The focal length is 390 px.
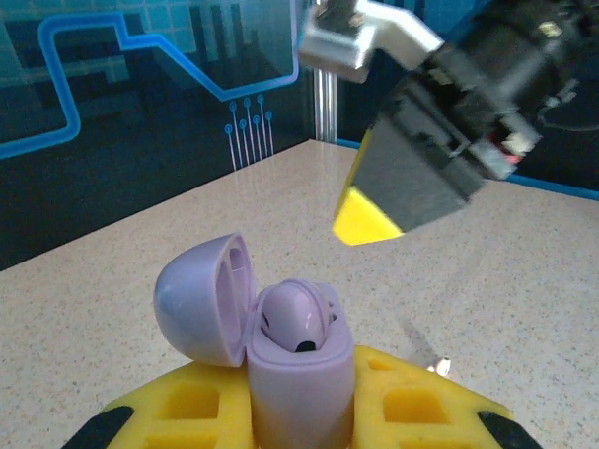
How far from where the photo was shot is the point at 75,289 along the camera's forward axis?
47.0 centimetres

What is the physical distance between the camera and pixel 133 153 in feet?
2.010

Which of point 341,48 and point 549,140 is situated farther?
point 549,140

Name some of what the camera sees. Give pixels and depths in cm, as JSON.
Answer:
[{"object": "lilac case", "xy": [297, 395], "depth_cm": 6.2}]

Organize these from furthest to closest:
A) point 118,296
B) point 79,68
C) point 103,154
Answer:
point 103,154 > point 79,68 > point 118,296

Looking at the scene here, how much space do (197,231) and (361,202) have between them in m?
0.430

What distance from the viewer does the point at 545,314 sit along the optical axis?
0.391m

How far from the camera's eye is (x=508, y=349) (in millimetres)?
354

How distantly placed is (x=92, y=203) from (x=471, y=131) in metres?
0.572

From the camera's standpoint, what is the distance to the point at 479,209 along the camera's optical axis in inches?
23.12

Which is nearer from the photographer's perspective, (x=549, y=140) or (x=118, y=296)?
(x=118, y=296)

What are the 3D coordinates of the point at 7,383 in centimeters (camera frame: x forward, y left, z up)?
(35.2, 27.1, -14.7)

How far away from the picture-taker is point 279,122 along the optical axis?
2.767ft

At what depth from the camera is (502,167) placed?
0.176 metres

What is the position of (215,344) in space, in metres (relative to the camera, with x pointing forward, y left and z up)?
(0.064, 0.014, -0.020)

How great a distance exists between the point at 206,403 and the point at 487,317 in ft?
1.283

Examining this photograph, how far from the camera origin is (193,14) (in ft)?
2.052
